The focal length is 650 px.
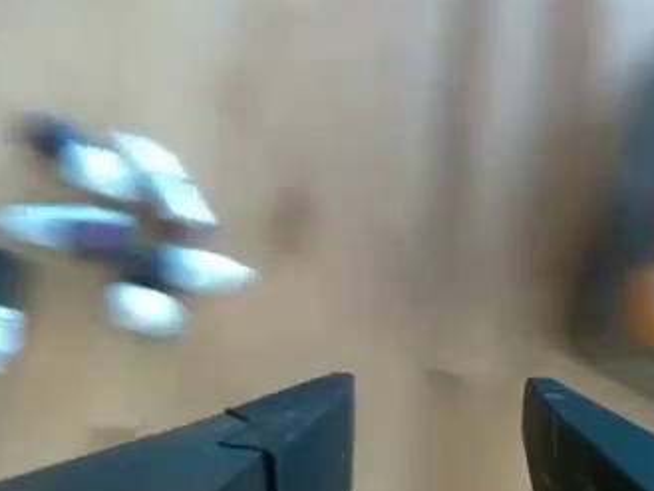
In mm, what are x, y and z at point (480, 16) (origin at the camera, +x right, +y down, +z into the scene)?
(79, -117, 334)

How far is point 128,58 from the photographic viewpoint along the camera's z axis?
30.4 centimetres

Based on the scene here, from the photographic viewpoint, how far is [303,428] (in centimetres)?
8.2

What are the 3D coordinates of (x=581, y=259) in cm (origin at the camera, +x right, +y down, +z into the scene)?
(12.7, 0.7, 31.4)

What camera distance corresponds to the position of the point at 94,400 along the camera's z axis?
27.1cm

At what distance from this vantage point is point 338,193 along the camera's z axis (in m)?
0.30

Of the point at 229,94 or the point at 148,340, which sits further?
the point at 229,94

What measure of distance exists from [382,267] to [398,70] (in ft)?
0.32

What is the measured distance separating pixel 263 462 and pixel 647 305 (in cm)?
20.8

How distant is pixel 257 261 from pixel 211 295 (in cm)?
2.5

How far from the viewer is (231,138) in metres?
0.30

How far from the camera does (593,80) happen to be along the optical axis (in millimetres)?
336

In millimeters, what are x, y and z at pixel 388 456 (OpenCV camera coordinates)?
(28, 94, 281)

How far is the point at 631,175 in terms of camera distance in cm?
32.7

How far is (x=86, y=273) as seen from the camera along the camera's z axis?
0.925ft

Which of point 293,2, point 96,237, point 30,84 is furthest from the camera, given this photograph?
point 293,2

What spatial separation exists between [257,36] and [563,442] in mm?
271

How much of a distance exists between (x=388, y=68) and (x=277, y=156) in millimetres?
72

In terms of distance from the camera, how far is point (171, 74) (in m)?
0.30

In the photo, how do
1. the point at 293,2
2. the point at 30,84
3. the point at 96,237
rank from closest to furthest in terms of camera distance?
the point at 96,237 → the point at 30,84 → the point at 293,2

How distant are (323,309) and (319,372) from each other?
2.8cm

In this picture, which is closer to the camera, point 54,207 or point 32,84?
point 54,207
